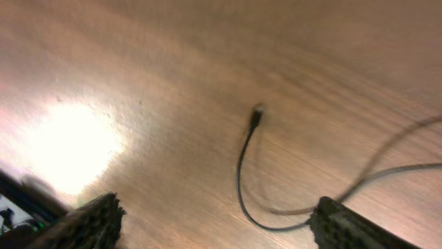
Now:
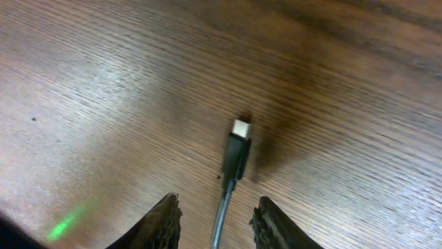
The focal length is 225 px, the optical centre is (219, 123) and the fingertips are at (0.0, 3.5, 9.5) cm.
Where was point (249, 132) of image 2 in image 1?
[263, 109]
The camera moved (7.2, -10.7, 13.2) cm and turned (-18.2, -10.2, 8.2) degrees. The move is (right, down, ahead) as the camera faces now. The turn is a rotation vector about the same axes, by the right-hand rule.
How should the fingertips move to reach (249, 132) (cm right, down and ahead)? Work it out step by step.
Same point in image 1: (263, 109)
Lens distortion: small
Corrected for the turn = (263, 109) rotated by (18.2, 10.2, -8.2) degrees = (304, 20)
Disparity in y = 20 - 132 = -112 px
Pixels from centre = 20 - 123 = -103 px
Depth = (focal length × move down - pixels from centre × move ahead) / disparity = (225 × (-10.7) - (-103) × 13.2) / (-112) = (-2407.5 - (-1359.6)) / (-112) = -1047.9 / (-112) = 9.4 cm
Right of the camera = (x - centre x) × depth / focal length = (249 - 219) × 9.4 / 225 = 1.3 cm
Down from the camera = (y - centre y) × depth / focal length = (132 - 123) × 9.4 / 225 = 0.4 cm
From the fingertips = (right, down, depth) - fingertips = (1.3, 0.4, 9.4) - (0.0, 3.5, 9.5) = (1.3, -3.1, -0.1) cm
Between the fingers? no
